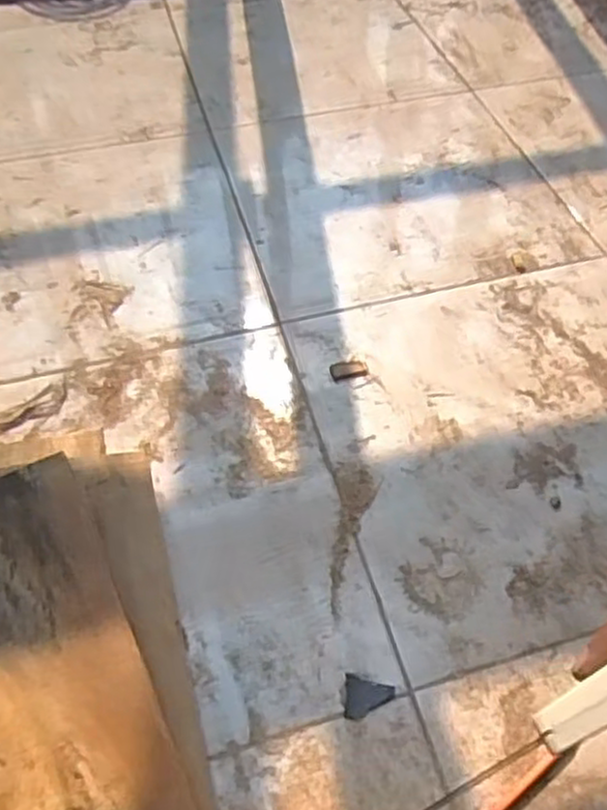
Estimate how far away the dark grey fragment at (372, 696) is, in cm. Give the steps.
Edge pixels: (341, 696), (396, 696)
Real size ≈ 4.0 cm
Size in the image = 396 - 341 = 55 px
Focal length ≈ 750 px
Depth = focal length × real size / size in the image = 750 × 4.0 / 55 = 54.5 cm
